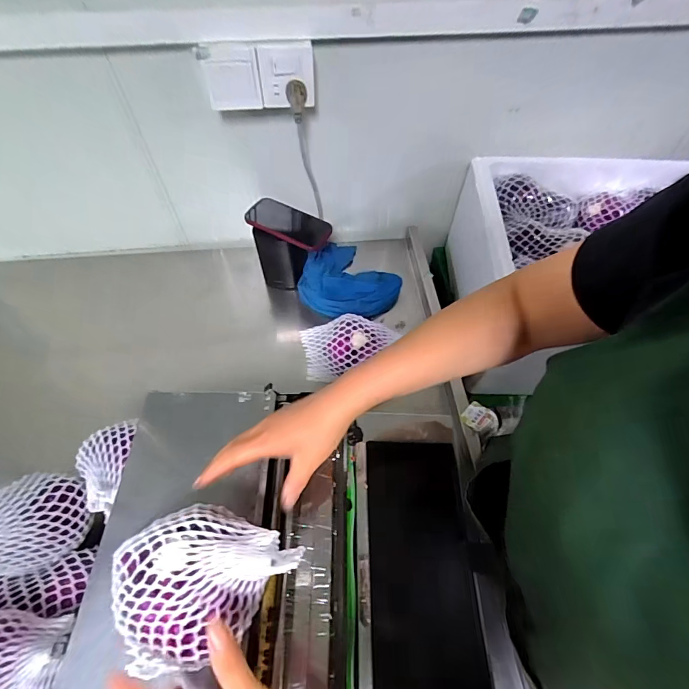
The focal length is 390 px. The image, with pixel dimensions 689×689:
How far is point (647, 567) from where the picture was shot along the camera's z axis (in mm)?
184

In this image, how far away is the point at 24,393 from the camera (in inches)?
36.93

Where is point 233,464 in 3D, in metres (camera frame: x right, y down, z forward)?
(-0.108, 0.118, 0.378)

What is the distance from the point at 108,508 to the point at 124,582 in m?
0.233

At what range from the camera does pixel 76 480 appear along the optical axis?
52.1 centimetres

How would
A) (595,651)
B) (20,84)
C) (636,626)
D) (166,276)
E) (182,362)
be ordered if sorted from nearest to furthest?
(636,626) → (595,651) → (20,84) → (166,276) → (182,362)

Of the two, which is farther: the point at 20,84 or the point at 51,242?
the point at 51,242

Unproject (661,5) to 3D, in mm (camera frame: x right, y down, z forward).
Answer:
(499, -534, 608)

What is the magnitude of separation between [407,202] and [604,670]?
0.870 metres

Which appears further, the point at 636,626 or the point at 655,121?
the point at 655,121

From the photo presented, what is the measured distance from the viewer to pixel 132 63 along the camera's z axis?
579 mm

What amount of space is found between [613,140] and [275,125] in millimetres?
705

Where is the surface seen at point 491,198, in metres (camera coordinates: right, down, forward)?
(0.306, -0.304, 0.803)

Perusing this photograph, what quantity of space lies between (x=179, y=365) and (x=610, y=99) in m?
1.226

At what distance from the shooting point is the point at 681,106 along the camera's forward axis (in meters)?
0.756

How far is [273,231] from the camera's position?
0.736 meters

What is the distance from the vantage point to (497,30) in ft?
2.089

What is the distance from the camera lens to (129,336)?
3.551 ft

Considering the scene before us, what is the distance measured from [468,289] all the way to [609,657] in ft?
2.591

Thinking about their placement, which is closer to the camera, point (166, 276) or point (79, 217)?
point (79, 217)

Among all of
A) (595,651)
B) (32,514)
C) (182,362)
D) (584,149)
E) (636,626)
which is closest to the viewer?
(636,626)

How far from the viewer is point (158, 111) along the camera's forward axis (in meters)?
0.644

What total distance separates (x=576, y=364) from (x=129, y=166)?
2.676 feet
